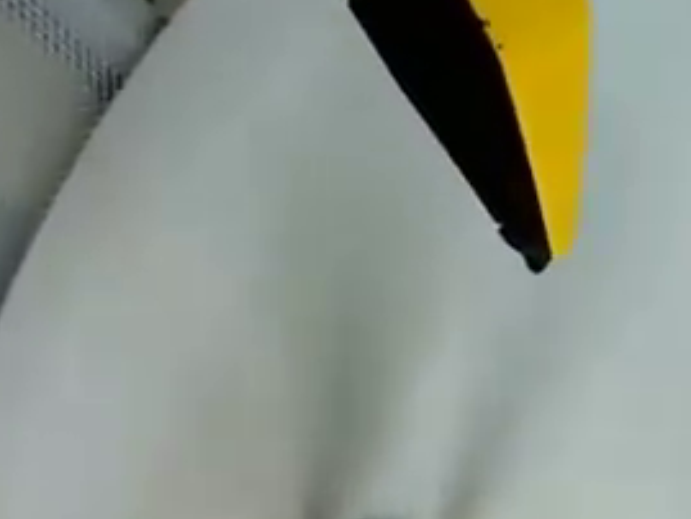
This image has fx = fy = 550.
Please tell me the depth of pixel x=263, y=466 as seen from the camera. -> 123 millimeters
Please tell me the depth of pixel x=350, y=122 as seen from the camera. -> 156 millimeters
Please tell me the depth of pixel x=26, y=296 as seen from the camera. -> 141 millimeters
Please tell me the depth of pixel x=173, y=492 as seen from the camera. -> 121 millimeters
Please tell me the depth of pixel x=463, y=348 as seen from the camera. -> 132 millimeters
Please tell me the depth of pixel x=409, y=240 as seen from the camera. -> 142 millimeters
